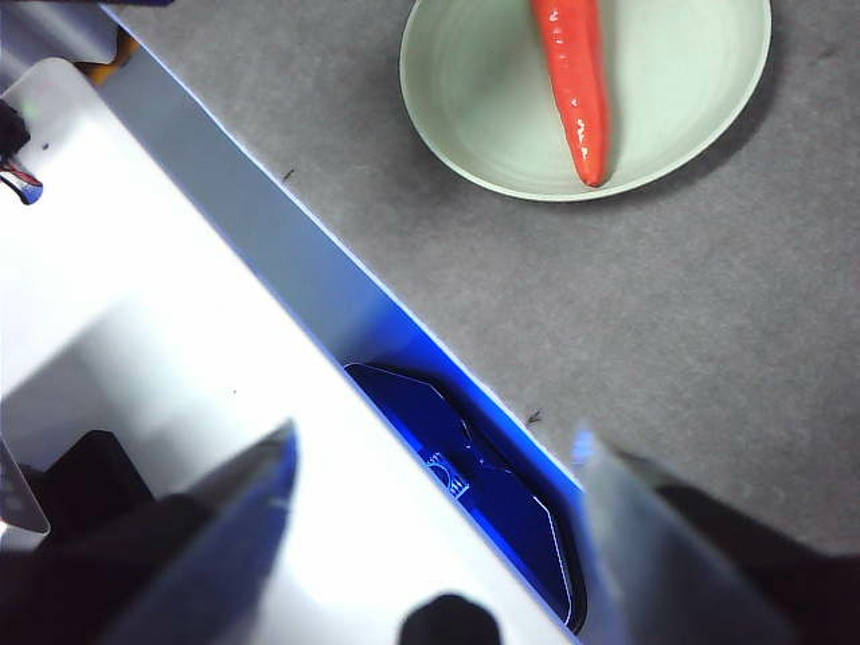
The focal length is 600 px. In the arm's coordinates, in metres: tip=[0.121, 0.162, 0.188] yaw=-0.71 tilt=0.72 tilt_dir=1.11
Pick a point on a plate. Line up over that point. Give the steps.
Plate: pixel (685, 59)
Going straight down, the gripper lands at: (514, 484)
Gap right in the image ≈ 0.104 m
Gap up in the image ≈ 0.226 m
Image right, in the arm's axes = (cos(yaw), sin(yaw)) = (cos(-0.71), sin(-0.71)) = (0.758, -0.652)
Image up, in the arm's axes = (-sin(yaw), cos(yaw)) = (0.652, 0.758)
Move = gap right × image right + gap up × image up = 0.104 × (0.758, -0.652) + 0.226 × (0.652, 0.758) = (0.226, 0.104) m
New position = tip + move = (0.121, 0.162) + (0.226, 0.104) = (0.347, 0.266) m
Length of the move = √(0.226² + 0.104²) = 0.249 m
Lined up already (within 0.02 m)? 0.249 ≥ 0.02, so no
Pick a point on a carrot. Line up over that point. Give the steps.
Carrot: pixel (569, 23)
Going straight down, the gripper lands at: (514, 484)
Gap right in the image ≈ 0.041 m
Gap up in the image ≈ 0.237 m
Image right, in the arm's axes = (cos(yaw), sin(yaw)) = (cos(-0.71), sin(-0.71)) = (0.758, -0.652)
Image up, in the arm's axes = (-sin(yaw), cos(yaw)) = (0.652, 0.758)
Move = gap right × image right + gap up × image up = 0.041 × (0.758, -0.652) + 0.237 × (0.652, 0.758) = (0.186, 0.153) m
New position = tip + move = (0.121, 0.162) + (0.186, 0.153) = (0.307, 0.315) m
Length of the move = √(0.186² + 0.153²) = 0.241 m
Lined up already (within 0.02 m)? 0.241 ≥ 0.02, so no
